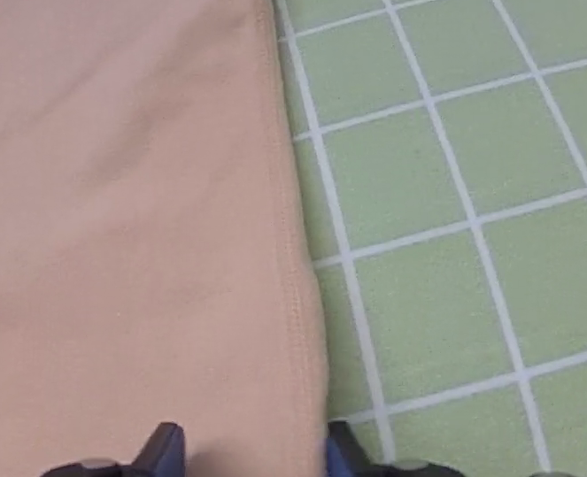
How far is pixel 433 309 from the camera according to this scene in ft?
0.576

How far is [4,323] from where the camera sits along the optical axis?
204 millimetres

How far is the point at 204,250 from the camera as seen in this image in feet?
0.656

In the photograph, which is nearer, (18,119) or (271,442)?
(271,442)

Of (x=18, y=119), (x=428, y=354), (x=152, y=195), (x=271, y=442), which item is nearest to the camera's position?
(x=271, y=442)

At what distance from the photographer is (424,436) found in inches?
6.32

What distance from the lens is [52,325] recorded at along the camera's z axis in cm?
19.9

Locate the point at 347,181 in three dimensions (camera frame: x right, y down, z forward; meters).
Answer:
(0.017, -0.017, 0.201)

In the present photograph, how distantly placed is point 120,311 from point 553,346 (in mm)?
126

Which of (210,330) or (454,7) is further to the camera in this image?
(454,7)

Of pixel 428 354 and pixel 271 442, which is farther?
pixel 428 354

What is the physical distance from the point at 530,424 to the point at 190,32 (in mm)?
186

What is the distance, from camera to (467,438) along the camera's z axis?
0.157m

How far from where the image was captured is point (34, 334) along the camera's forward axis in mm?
199

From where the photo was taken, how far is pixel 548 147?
0.189m

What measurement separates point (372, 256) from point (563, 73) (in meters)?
0.091

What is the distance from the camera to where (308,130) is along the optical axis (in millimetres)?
215

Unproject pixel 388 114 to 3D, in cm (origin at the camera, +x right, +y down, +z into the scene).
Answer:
(3.1, -4.0, 20.9)

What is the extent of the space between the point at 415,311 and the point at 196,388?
0.208 feet

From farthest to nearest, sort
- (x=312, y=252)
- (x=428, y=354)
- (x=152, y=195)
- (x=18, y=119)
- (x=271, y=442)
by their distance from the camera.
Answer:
(x=18, y=119) > (x=152, y=195) > (x=312, y=252) > (x=428, y=354) > (x=271, y=442)

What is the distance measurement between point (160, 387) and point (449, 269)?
8.7 cm

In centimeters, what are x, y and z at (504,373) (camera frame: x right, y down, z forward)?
(5.5, 3.4, 16.3)

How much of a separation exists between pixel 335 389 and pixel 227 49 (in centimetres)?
13.4
